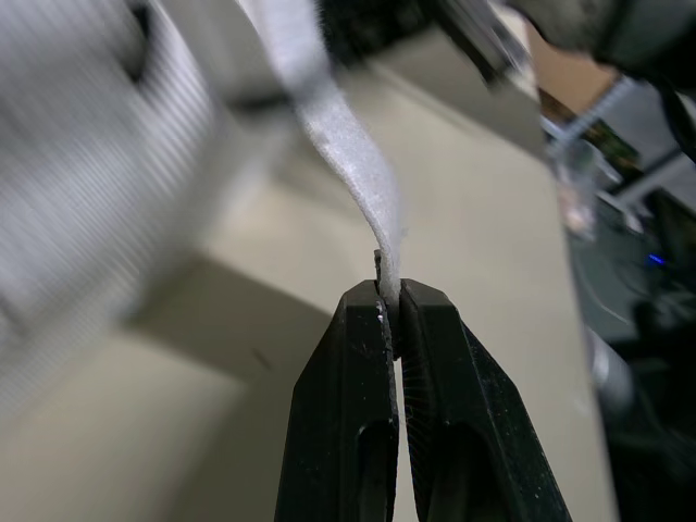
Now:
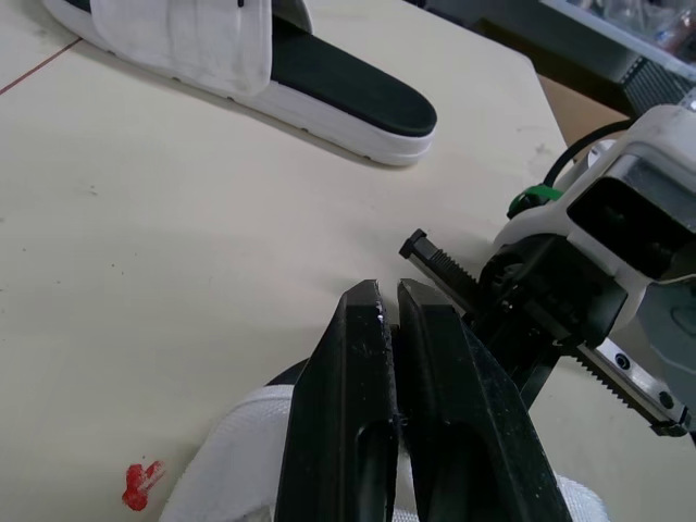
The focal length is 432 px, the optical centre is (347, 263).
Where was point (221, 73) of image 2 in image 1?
out of view
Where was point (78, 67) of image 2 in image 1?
out of view
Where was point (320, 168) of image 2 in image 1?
out of view
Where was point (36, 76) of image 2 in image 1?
out of view
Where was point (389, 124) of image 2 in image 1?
out of view
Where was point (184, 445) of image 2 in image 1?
out of view
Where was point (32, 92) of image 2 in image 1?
out of view
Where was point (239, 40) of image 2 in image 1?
out of view
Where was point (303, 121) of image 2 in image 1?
out of view
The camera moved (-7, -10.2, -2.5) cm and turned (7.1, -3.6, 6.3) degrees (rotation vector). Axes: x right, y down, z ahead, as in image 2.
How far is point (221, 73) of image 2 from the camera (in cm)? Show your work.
In image 1: out of view, so can't triangulate
Depth ≈ 27.3 cm
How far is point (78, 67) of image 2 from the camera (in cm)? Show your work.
In image 1: out of view, so can't triangulate
Depth ≈ 25.4 cm
